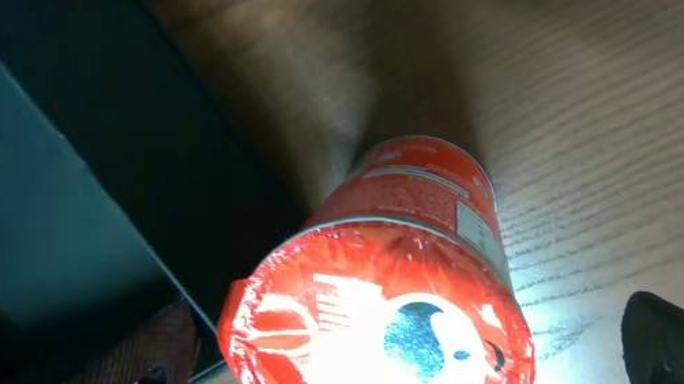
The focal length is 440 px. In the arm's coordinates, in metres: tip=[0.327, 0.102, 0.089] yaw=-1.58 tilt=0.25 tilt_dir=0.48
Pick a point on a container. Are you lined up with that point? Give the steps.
Container: at (374, 326)
Spot straight below the gripper: (403, 320)
Gap right in the image ≈ -0.007 m
Gap up in the image ≈ -0.001 m
Image right, in the arm's axes = (cos(yaw), sin(yaw)) = (cos(-1.58), sin(-1.58)) = (-0.009, -1.000)
Image up, in the arm's axes = (-sin(yaw), cos(yaw)) = (1.000, -0.009)
Move = gap right × image right + gap up × image up = -0.007 × (-0.009, -1.000) + (-0.001) × (1.000, -0.009) = (-0.001, 0.007) m
Target = tip + move = (0.327, 0.102) + (-0.001, 0.007) = (0.326, 0.109) m
Length of the move = √((-0.001)² + 0.007²) = 0.007 m
Lined up (within 0.02 m)? 0.007 < 0.02, so yes
